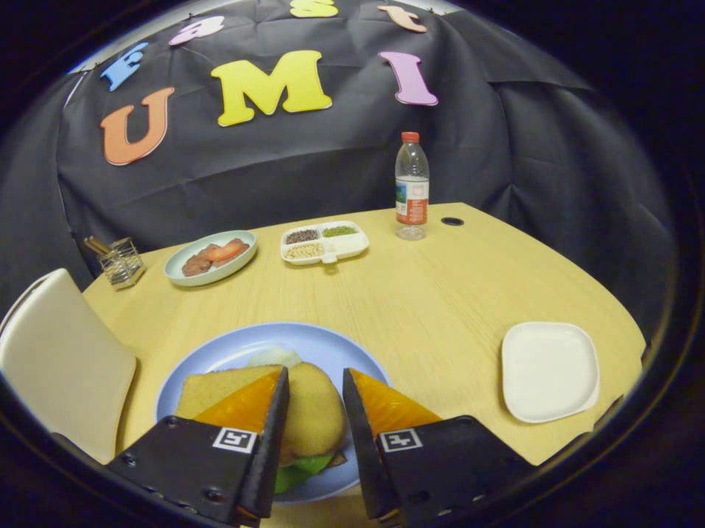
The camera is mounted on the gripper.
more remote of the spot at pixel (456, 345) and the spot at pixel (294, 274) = spot at pixel (294, 274)
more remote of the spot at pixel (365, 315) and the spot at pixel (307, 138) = spot at pixel (307, 138)
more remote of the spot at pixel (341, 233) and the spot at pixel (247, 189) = spot at pixel (247, 189)
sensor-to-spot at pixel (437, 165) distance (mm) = 748
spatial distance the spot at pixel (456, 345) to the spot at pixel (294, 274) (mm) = 265
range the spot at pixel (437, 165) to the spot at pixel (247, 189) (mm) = 655
